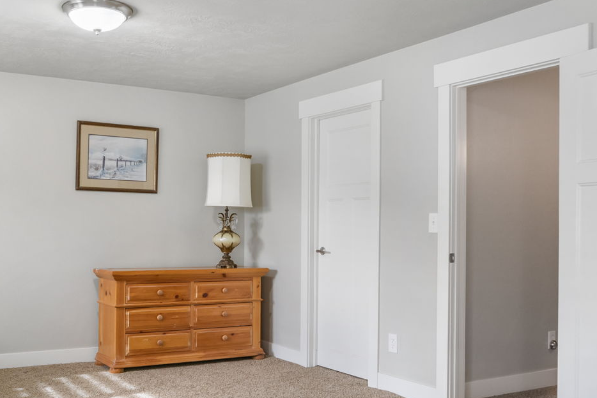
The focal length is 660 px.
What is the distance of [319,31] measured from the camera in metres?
3.95

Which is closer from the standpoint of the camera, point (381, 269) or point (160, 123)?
point (381, 269)

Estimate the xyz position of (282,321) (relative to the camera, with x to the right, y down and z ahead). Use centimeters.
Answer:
(-15, 102, 540)

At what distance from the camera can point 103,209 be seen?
5.17m

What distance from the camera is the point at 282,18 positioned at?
3.69 metres

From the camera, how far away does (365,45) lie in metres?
4.26

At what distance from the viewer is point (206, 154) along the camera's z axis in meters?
5.70

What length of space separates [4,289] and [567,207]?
150 inches

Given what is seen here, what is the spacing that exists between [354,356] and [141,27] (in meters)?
2.68

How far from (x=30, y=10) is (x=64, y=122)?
5.53ft

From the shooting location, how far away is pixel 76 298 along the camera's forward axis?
5.01 metres

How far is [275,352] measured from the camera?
17.7ft

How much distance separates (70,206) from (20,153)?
56 centimetres

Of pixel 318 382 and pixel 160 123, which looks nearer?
pixel 318 382

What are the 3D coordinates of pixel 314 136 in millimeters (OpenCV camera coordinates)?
(99, -476, 5130)

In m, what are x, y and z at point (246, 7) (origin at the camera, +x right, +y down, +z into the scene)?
(-0.29, -1.00, 3.49)

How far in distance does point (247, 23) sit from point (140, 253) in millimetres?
2376

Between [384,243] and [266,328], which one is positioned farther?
[266,328]

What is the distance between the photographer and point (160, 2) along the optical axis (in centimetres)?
338

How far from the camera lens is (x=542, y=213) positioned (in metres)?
4.69

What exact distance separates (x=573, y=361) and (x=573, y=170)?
897 mm
